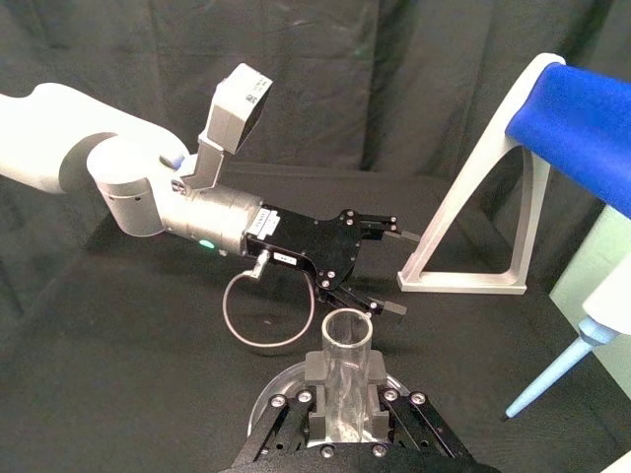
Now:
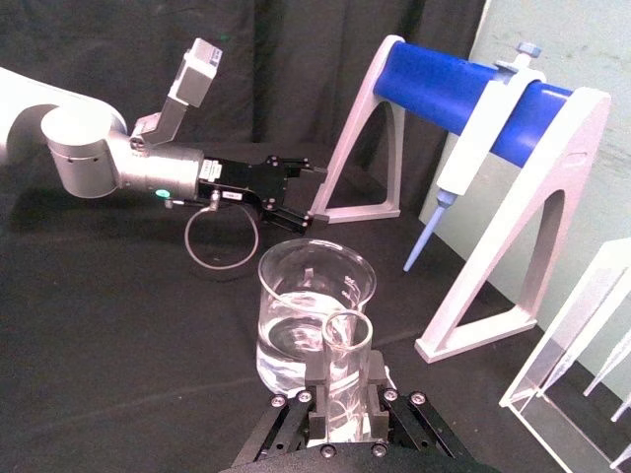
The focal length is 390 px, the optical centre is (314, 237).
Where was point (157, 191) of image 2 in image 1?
[200, 241]
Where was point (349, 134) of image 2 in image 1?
[465, 183]
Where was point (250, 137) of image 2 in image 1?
[359, 164]
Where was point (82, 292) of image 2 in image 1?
[113, 338]
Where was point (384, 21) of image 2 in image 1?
[543, 34]
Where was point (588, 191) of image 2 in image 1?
out of view
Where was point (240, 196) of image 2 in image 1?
[294, 261]
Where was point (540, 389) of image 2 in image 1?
out of view
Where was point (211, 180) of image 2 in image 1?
[261, 237]
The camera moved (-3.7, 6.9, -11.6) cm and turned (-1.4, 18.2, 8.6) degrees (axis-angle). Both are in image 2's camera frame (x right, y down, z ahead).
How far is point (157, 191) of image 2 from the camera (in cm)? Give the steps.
Match in image 1: (200, 241)
Lens distortion: small
Corrected for the turn = (200, 241) rotated by (1.4, -18.2, -8.6) degrees = (48, 261)
Parallax in x = 48 - 157 = -109 px
Pixels from centre = 48 - 314 = -266 px
Depth = (focal length * move right - pixels from centre * move ahead) / parallax = (390 * (-3.7) - (-266) * (-11.6)) / (-109) = (-1443 - 3085.6) / (-109) = -4528.6 / (-109) = 41.5 cm
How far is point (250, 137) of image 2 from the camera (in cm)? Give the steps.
Match in image 1: (359, 164)
Lens distortion: small
Corrected for the turn = (359, 164) rotated by (1.4, -18.2, -8.6) degrees = (222, 156)
Parallax in x = 222 - 250 = -28 px
Pixels from centre = 222 - 314 = -92 px
Depth = (focal length * move right - pixels from centre * move ahead) / parallax = (390 * (-3.7) - (-92) * (-11.6)) / (-28) = (-1443 - 1067.2) / (-28) = -2510.2 / (-28) = 89.6 cm
